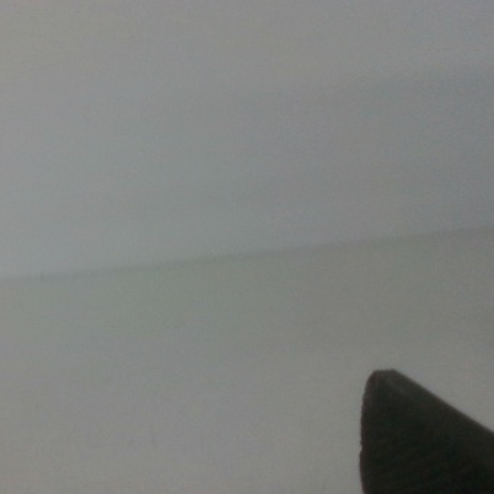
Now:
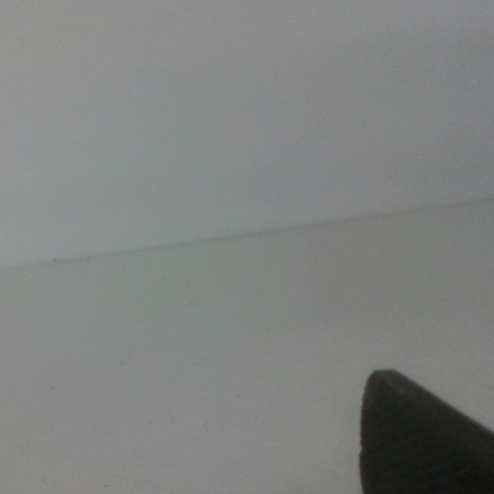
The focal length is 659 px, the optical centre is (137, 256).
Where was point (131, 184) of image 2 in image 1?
[121, 203]
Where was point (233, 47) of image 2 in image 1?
[224, 75]
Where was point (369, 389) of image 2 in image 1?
on the gripper
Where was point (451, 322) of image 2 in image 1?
[424, 351]
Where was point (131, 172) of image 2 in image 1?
[121, 192]
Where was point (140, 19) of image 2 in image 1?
[135, 45]
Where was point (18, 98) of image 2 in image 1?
[12, 116]
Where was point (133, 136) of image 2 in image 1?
[124, 157]
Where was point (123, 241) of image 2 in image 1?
[110, 258]
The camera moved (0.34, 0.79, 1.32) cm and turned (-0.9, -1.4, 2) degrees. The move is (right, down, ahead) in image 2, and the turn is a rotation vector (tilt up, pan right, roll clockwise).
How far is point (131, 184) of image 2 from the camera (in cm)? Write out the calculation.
Match in image 1: (121, 203)
Lens distortion: small
Corrected for the turn = (121, 203) rotated by (0.9, 1.4, -2) degrees = (135, 193)
Disparity in y = 193 - 184 = 9 px, too small to triangulate
Estimated depth: about 62.1 cm
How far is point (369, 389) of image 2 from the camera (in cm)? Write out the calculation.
Match in image 1: it moves with the camera, so can't triangulate
Estimated depth: about 11.4 cm
